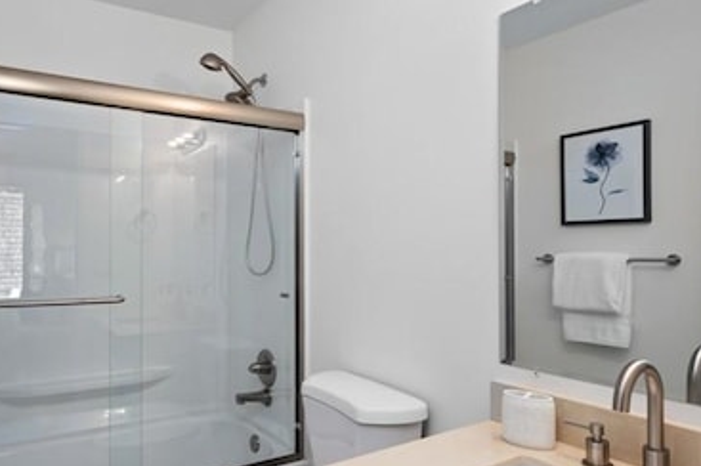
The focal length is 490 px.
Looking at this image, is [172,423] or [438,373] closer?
[438,373]

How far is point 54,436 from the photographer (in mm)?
1726

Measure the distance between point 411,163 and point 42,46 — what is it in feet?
5.60

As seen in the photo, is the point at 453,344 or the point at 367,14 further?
the point at 367,14

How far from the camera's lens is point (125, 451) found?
1.72 m

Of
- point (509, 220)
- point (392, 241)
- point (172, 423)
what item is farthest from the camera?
point (172, 423)

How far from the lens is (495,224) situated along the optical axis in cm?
136

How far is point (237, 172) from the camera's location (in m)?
2.14

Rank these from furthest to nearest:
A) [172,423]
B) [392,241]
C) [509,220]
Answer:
[172,423] → [392,241] → [509,220]

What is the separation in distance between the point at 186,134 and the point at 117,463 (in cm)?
134

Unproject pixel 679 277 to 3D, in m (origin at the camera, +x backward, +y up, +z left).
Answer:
(-1.10, -0.10, -0.63)

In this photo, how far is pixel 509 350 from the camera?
133cm

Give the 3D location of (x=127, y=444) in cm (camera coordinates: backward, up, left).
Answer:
(-175, -84, 89)

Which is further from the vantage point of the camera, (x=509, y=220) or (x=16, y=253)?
(x=16, y=253)

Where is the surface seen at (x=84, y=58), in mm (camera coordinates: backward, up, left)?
(-2116, 802, 1225)

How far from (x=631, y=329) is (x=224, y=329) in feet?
5.08

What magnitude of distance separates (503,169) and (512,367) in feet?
1.67

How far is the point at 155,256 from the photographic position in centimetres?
196

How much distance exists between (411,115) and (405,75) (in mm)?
134

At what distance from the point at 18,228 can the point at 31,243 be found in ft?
0.25

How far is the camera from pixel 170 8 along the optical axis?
2289 mm

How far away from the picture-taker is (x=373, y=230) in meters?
1.71

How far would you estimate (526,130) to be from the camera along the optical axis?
1.33 metres
